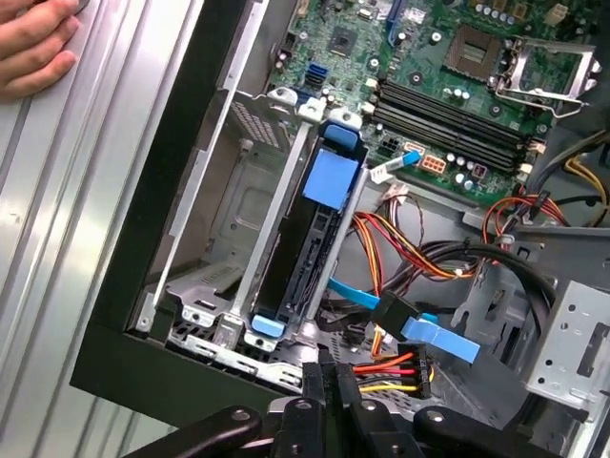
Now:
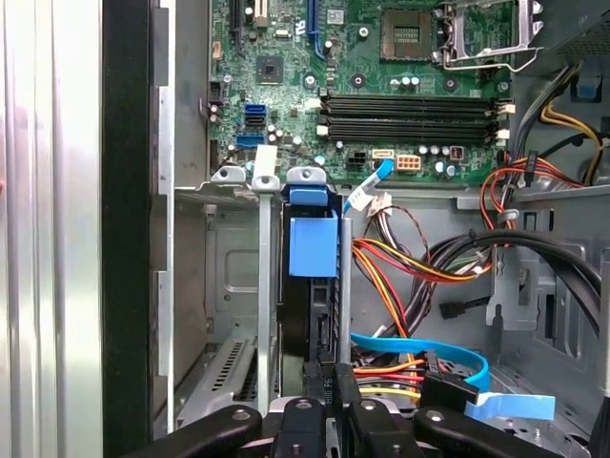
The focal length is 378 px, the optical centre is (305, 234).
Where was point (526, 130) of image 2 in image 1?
[548, 173]
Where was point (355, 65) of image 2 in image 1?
[418, 63]
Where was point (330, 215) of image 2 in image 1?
[353, 159]
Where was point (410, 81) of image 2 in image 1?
[461, 94]
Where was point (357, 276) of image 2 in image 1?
[353, 247]
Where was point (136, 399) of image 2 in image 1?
[145, 244]
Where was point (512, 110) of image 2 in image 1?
[541, 150]
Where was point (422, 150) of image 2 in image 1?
[450, 157]
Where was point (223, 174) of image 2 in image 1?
[279, 93]
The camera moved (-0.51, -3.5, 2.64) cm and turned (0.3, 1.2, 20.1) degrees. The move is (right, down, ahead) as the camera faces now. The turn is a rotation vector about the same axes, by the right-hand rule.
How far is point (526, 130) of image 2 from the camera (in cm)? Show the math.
Same point in image 1: (548, 173)
Lens distortion: small
With the camera's turn undone = (548, 173) rotated by (-0.3, -1.2, -20.1) degrees = (502, 98)
Shift in y = 98 - 130 = -32 px
Pixels from centre = 98 - 234 = -136 px
Depth = (focal length * move down - pixels from centre * move ahead) / shift = (378 * (-3.5) - (-136) * 2.64) / (-32) = (-1323 - (-359.04)) / (-32) = -963.96 / (-32) = 30.1 cm
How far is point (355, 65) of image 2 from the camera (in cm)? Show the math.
Same point in image 1: (418, 63)
Lens distortion: small
With the camera's turn undone = (418, 63) rotated by (-0.3, -1.2, -20.1) degrees = (345, 39)
Shift in y = 39 - 65 = -26 px
Pixels from centre = 39 - 234 = -195 px
Depth = (focal length * move down - pixels from centre * move ahead) / shift = (378 * (-3.5) - (-195) * 2.64) / (-26) = (-1323 - (-514.8)) / (-26) = -808.2 / (-26) = 31.1 cm
